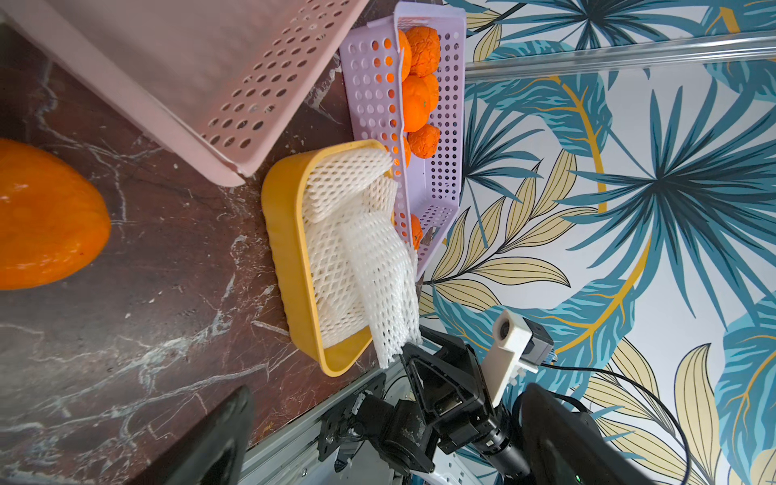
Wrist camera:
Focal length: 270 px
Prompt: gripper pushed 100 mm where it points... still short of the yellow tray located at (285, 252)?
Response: Yes.

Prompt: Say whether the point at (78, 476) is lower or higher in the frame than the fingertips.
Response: Lower.

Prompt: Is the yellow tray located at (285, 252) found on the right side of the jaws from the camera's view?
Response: No.

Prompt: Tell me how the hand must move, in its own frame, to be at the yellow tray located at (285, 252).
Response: 95 mm left, then 36 mm down, then 162 mm forward.

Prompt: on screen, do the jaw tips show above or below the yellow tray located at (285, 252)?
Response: Below.

